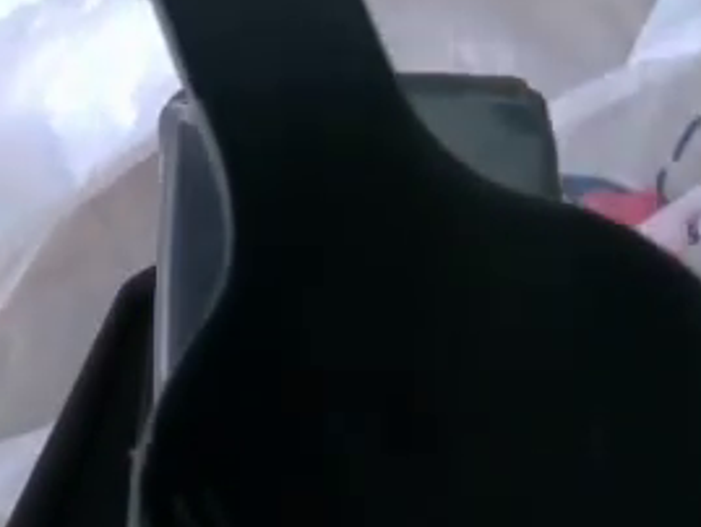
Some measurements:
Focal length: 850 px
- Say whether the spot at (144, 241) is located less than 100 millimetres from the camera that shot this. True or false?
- false
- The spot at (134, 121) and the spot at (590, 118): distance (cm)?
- 14 centimetres
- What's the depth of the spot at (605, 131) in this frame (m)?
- 0.28 metres
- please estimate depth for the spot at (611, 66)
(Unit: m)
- 0.28 metres
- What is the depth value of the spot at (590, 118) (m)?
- 0.28 metres
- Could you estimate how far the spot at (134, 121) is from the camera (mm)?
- 236 millimetres
